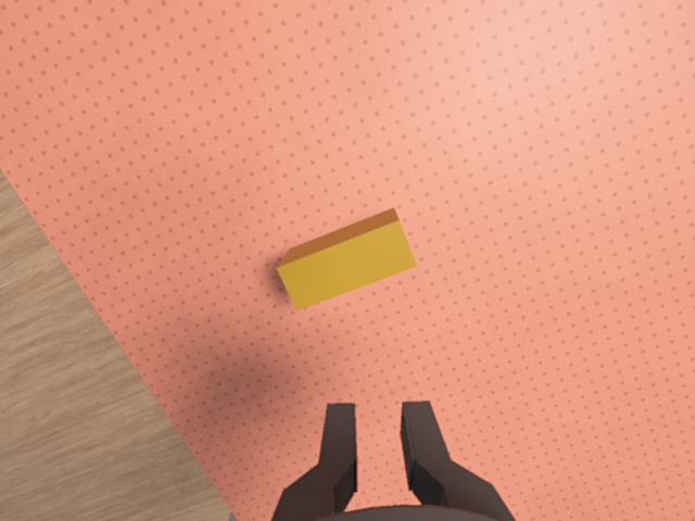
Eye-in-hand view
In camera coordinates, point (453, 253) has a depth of 265mm.
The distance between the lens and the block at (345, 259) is 225mm.
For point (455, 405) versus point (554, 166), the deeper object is point (455, 405).
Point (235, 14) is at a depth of 230mm.
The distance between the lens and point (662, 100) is 234mm.
